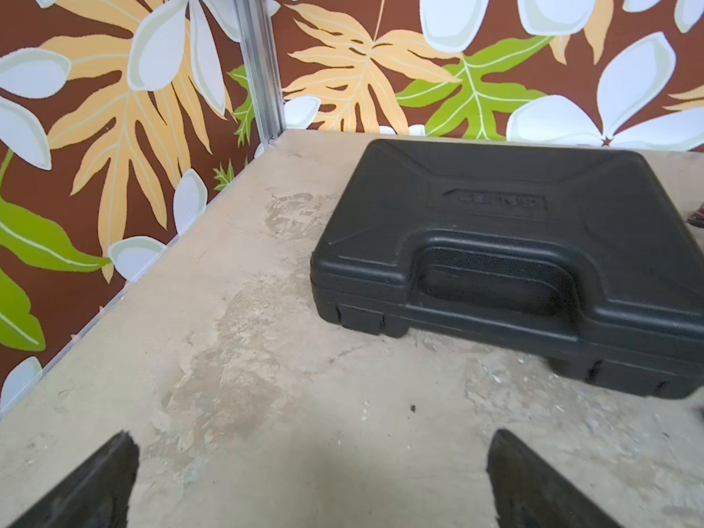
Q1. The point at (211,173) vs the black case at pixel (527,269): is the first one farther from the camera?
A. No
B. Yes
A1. B

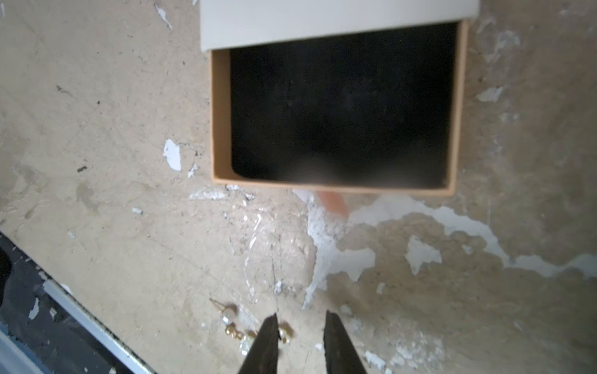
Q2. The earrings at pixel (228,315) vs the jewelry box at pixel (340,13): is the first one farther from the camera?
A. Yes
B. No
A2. A

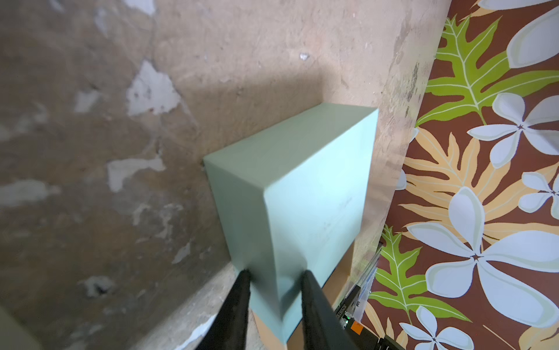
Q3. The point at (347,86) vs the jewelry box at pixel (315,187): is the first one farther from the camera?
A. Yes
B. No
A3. A

